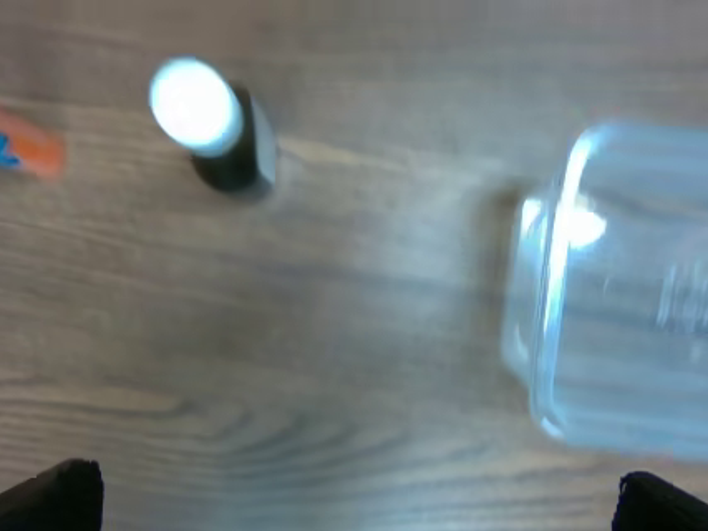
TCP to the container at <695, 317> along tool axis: 20.9 centimetres.
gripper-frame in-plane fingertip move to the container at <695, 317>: Right 20.0 centimetres / down 7.6 centimetres.
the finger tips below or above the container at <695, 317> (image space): Below.
